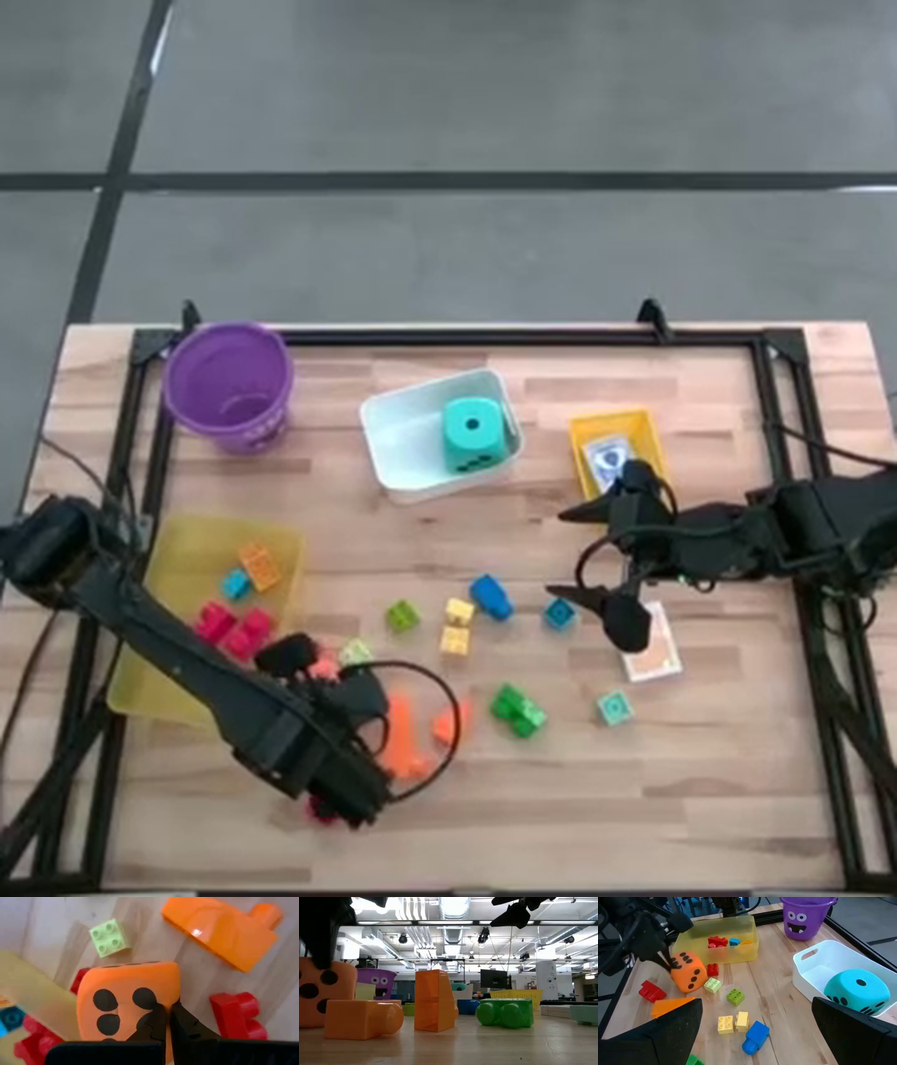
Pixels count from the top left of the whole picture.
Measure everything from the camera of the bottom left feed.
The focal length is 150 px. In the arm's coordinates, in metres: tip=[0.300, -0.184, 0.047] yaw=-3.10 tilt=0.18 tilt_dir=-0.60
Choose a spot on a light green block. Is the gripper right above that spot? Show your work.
Light green block: at (108, 938)
Where the gripper would land: (168, 985)
Error right in the picture: about -0.061 m
Error up in the picture: about 0.052 m
Picture right, in the arm's axes = (cos(yaw), sin(yaw)) = (cos(-3.10), sin(-3.10)) = (-0.999, -0.042)
Picture up, in the arm's axes = (-sin(yaw), cos(yaw)) = (0.042, -0.999)
Move = error right * picture right + error up * picture up = -0.061 * (-0.999, -0.042) + 0.052 * (0.042, -0.999) = (0.063, -0.049) m
New position = tip + move = (0.300, -0.184) + (0.063, -0.049) = (0.363, -0.233) m
Length of the move = sqrt(0.063^2 + (-0.049)^2) = 0.080 m
Lined up (within 0.02 m)? 0.080 >= 0.02, so no
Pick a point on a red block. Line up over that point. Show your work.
Red block: at (236, 1013)
Where the gripper would land: (168, 985)
Error right in the picture: about 0.063 m
Error up in the picture: about -0.015 m
Picture right, in the arm's axes = (cos(yaw), sin(yaw)) = (cos(-3.10), sin(-3.10)) = (-0.999, -0.042)
Picture up, in the arm's axes = (-sin(yaw), cos(yaw)) = (0.042, -0.999)
Move = error right * picture right + error up * picture up = 0.063 * (-0.999, -0.042) + (-0.015) * (0.042, -0.999) = (-0.064, 0.012) m
New position = tip + move = (0.300, -0.184) + (-0.064, 0.012) = (0.236, -0.172) m
Length of the move = sqrt((-0.064)^2 + 0.012^2) = 0.065 m
Lined up already (within 0.02 m)? 0.065 >= 0.02, so no
